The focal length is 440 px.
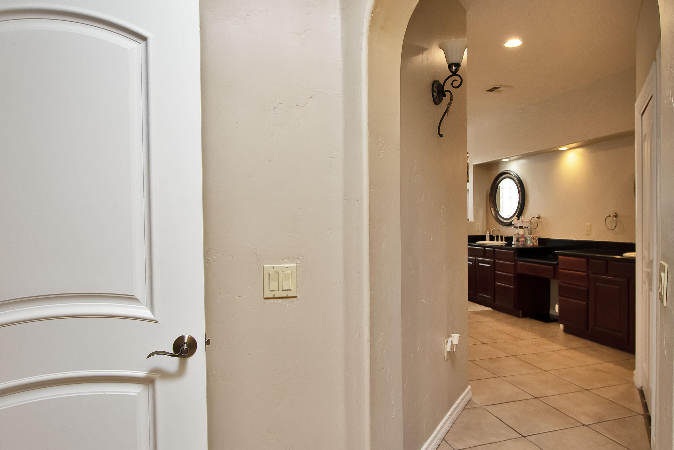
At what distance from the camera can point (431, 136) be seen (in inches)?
93.0

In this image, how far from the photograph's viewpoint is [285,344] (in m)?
1.46

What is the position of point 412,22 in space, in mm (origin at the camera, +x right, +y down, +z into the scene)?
(379, -998, 2167)

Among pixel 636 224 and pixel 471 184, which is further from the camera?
pixel 471 184

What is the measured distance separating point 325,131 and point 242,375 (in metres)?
0.84

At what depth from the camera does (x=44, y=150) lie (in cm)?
120

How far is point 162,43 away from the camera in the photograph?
1.25 m

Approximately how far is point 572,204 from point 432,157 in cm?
384

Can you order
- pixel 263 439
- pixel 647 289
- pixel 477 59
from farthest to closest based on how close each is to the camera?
pixel 477 59
pixel 647 289
pixel 263 439

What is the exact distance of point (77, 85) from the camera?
3.98ft

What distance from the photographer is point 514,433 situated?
252 cm

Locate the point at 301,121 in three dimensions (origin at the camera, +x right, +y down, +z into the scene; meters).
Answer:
(-0.11, -0.34, 1.46)

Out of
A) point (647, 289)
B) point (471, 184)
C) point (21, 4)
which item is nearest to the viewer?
point (21, 4)

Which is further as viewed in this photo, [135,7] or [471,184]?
[471,184]

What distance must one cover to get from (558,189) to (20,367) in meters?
5.80

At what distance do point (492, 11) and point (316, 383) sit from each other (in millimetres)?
2704

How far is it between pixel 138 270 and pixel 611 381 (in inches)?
139

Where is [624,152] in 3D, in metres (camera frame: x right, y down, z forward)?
(3.12, -0.78, 4.62)

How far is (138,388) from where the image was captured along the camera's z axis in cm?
125

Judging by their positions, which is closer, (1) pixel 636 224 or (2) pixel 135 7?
(2) pixel 135 7

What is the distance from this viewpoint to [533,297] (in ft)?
17.8

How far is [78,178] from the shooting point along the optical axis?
1.21 meters

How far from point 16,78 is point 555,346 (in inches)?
179
